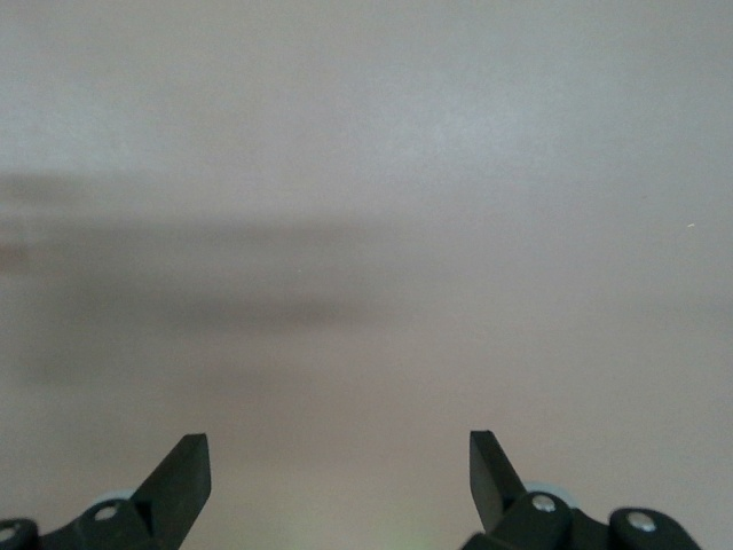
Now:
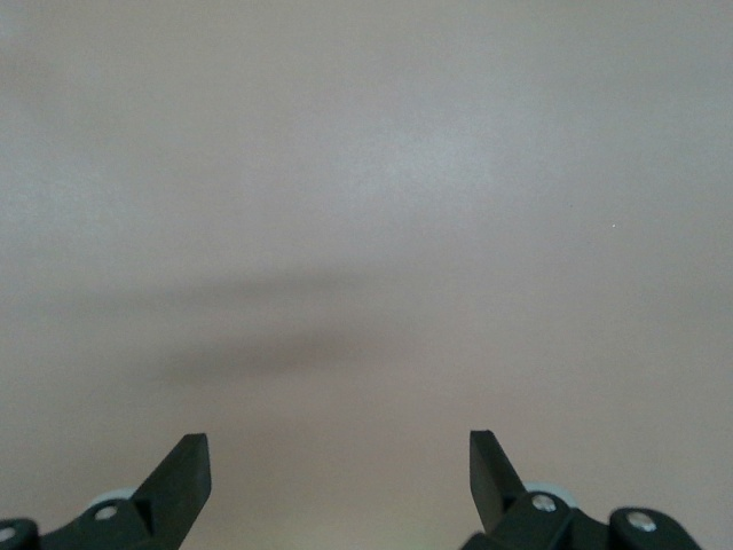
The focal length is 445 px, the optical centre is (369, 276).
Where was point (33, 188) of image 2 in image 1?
[27, 118]
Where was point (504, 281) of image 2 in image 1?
[552, 276]
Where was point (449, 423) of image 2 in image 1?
[469, 424]
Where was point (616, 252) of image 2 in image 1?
[688, 256]
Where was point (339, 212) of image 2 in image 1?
[372, 178]
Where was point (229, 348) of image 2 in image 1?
[236, 319]
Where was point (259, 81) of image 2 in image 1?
[293, 13]
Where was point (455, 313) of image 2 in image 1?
[491, 306]
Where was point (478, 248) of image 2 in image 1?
[527, 235]
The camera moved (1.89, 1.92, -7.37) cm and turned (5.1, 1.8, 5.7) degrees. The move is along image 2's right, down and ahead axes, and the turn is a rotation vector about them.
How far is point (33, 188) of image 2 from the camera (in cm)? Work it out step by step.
Same point in image 1: (27, 118)
Lens distortion: small
Corrected for the turn = (27, 118) rotated by (-5.1, -1.8, -5.7) degrees = (1, 193)
Disparity in x = 1 − 33 = -32 px
Pixels from centre = 1 − 369 = -368 px
Depth = (focal length × move right − pixels from centre × move ahead) / disparity = (445 × 1.89 − (-368) × (-7.37)) / (-32) = (841.05 − 2712.16) / (-32) = -1871.11 / (-32) = 58.5 cm
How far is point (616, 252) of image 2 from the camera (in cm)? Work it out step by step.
Same point in image 1: (688, 256)
Lens distortion: small
Corrected for the turn = (688, 256) rotated by (-5.1, -1.8, -5.7) degrees = (665, 265)
Disparity in x = 665 − 616 = 49 px
Pixels from centre = 665 − 369 = 296 px
Depth = (focal length × move right − pixels from centre × move ahead) / disparity = (445 × 1.89 − 296 × (-7.37)) / 49 = (841.05 − (-2181.52)) / 49 = 3022.57 / 49 = 61.7 cm
